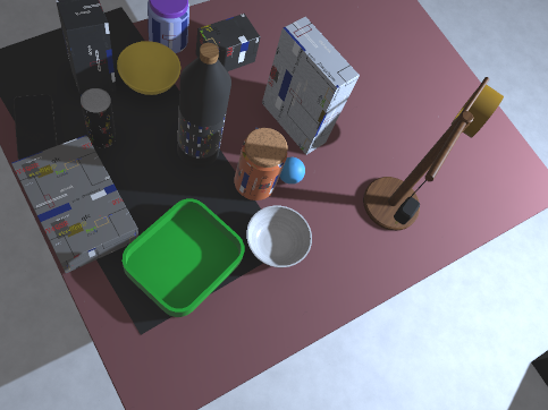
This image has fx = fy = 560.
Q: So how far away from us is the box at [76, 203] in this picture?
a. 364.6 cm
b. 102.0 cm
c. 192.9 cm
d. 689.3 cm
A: b.
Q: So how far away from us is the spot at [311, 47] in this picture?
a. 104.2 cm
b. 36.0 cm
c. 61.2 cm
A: a.
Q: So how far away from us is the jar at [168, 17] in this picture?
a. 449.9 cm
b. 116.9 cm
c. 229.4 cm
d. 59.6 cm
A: b.
